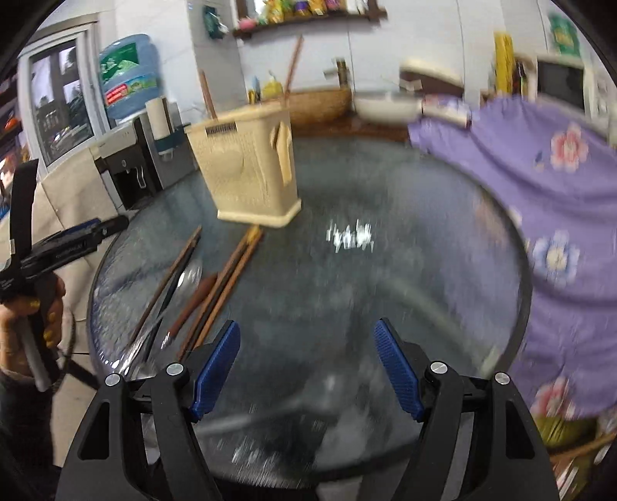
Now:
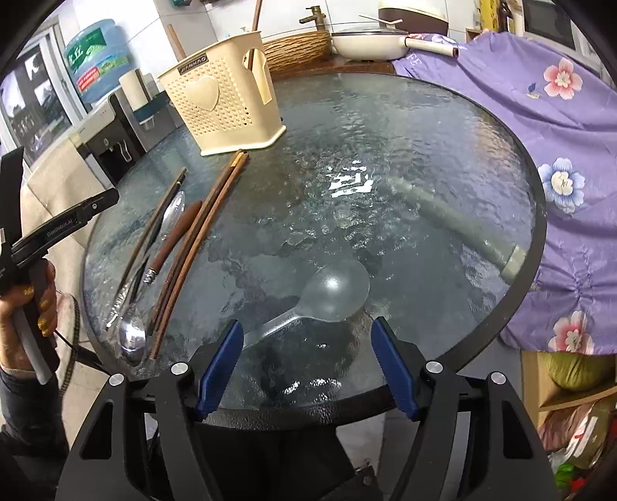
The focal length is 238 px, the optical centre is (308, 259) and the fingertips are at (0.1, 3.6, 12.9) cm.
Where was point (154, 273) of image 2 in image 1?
[171, 339]
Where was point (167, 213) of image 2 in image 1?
[184, 276]
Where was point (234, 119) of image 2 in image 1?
[253, 192]
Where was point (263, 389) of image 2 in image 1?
[260, 450]
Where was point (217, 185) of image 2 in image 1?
[233, 260]
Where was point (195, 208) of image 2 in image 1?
[211, 280]
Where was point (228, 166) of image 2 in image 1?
[243, 241]
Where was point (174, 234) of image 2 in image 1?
[191, 304]
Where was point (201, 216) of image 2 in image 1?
[217, 288]
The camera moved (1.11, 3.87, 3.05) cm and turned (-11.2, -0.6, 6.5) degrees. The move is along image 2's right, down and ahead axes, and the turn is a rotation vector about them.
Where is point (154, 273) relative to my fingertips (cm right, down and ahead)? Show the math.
Same point in image 1: (171, 339)
Lens distortion: too large to triangulate
Depth by eye ≈ 17.1 cm
Right of the camera ≈ -13.2 cm
Down from the camera ≈ 1.2 cm
Offset = (right, down, depth) − fingertips = (-13.2, 1.2, 17.1) − (0.1, 3.6, 12.9) = (-13.3, -2.4, 4.2) cm
Between the fingers? no
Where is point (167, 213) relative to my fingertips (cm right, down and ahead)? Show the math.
Same point in image 1: (184, 276)
Lens distortion: too large to triangulate
Depth by eye ≈ 21.6 cm
Right of the camera ≈ -14.9 cm
Down from the camera ≈ -4.9 cm
Offset = (right, down, depth) − fingertips = (-14.9, -4.9, 21.6) − (0.1, 3.6, 12.9) = (-15.0, -8.5, 8.7) cm
Between the fingers? no
